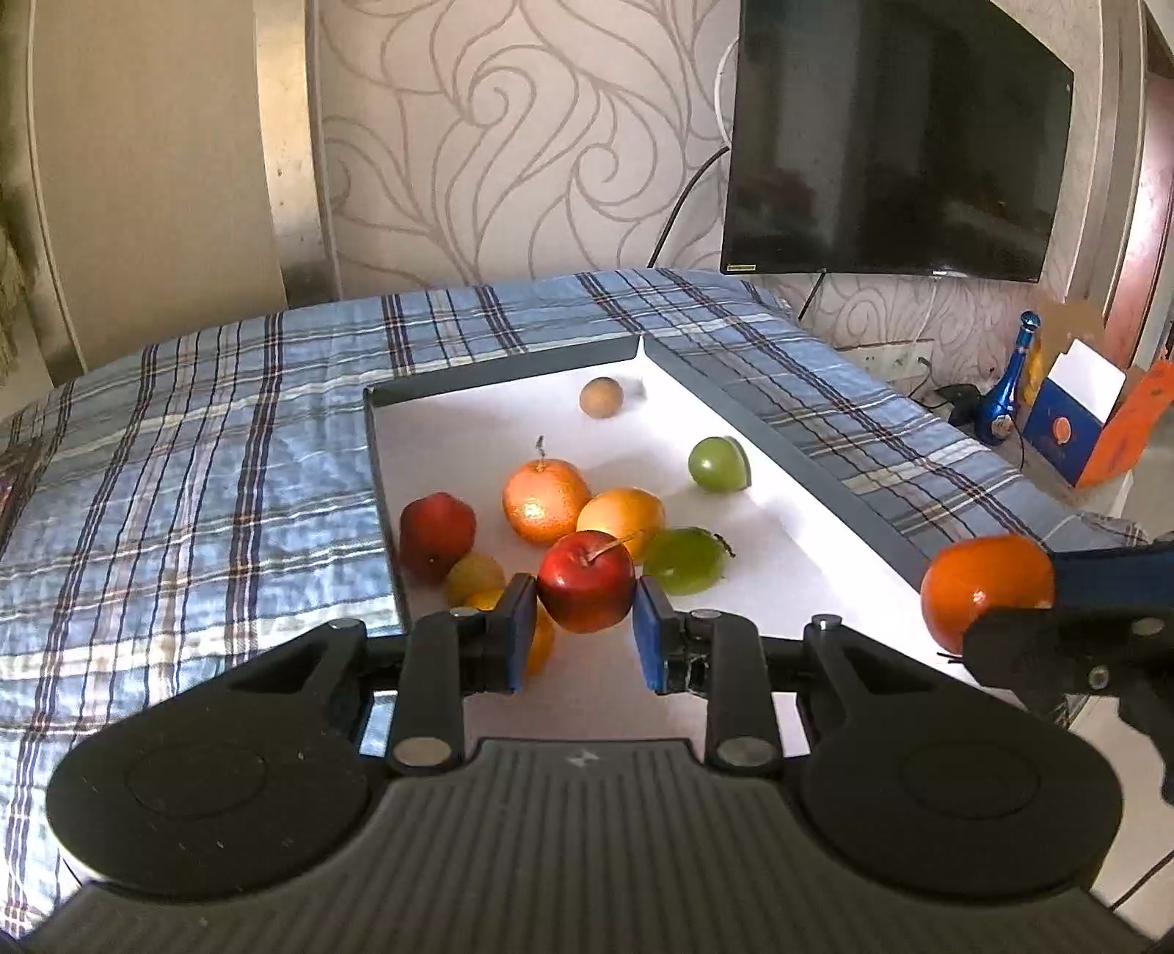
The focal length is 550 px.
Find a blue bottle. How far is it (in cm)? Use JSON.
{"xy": [996, 409], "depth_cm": 95.3}
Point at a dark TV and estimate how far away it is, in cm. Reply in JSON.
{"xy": [902, 133], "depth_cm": 58.4}
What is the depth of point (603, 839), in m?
0.047
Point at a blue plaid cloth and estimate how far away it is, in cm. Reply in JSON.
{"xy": [197, 521], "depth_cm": 24.7}
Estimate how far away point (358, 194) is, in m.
0.515
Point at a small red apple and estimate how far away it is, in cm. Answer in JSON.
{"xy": [585, 574], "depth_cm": 14.2}
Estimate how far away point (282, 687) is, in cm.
7.4
